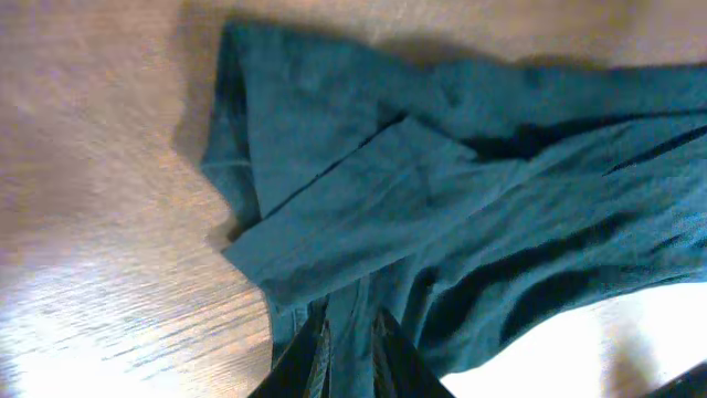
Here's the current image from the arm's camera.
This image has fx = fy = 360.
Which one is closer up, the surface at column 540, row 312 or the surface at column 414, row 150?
The surface at column 540, row 312 and the surface at column 414, row 150 differ in depth, and the closer of them is the surface at column 414, row 150.
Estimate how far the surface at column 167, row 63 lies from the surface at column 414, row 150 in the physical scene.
The direct distance between the surface at column 414, row 150 and the surface at column 167, row 63 works out to 0.131m.
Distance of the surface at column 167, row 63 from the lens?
From the look of it, the surface at column 167, row 63 is 0.150m from the camera.
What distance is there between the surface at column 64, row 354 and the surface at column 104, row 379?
The estimated distance from the surface at column 104, row 379 to the surface at column 64, row 354 is 0.025m.
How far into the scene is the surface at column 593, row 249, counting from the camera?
The estimated depth of the surface at column 593, row 249 from the camera is 0.297m.
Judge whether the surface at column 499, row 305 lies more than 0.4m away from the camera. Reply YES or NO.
NO
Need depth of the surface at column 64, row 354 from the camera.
The distance between the camera and the surface at column 64, row 354 comes out to 0.175m.
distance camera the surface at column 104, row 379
Relative to the camera, the surface at column 104, row 379 sits at a depth of 0.186m.
